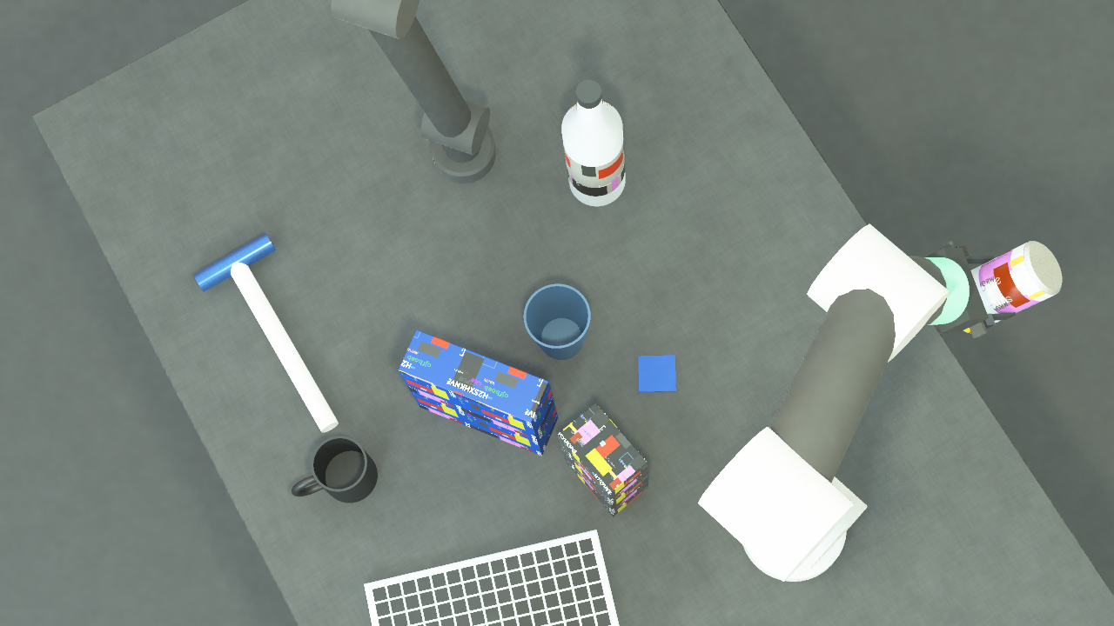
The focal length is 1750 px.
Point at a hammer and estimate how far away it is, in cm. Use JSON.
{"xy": [269, 322], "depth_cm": 228.6}
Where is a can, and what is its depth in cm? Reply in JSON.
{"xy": [1017, 279], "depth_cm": 193.0}
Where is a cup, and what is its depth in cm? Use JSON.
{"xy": [558, 320], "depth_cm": 228.7}
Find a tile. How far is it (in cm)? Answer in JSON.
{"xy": [657, 373], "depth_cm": 226.1}
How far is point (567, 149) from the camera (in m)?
2.181
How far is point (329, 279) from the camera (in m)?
2.324
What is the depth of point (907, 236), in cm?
303.3
